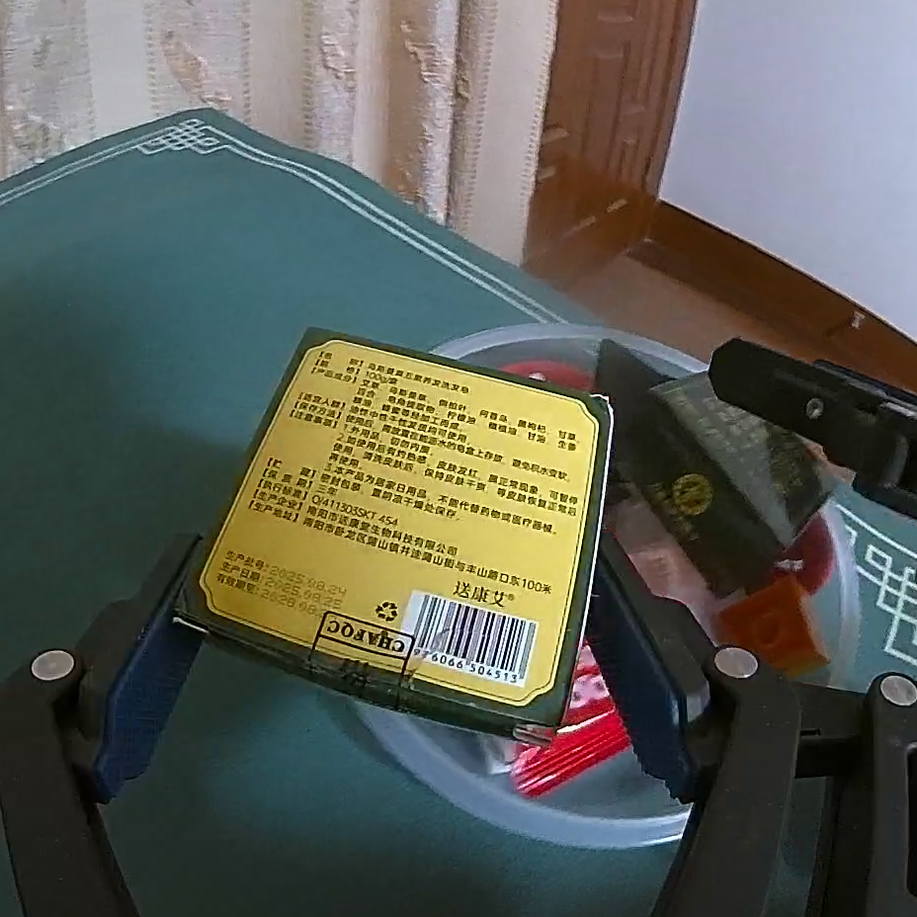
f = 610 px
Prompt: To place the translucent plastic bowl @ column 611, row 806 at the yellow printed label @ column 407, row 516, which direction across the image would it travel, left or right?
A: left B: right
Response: A

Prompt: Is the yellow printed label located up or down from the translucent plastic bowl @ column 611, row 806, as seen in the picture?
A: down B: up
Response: B

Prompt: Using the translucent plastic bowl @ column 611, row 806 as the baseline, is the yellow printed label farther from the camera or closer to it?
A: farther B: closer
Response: B

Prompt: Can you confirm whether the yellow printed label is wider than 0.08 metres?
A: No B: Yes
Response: A

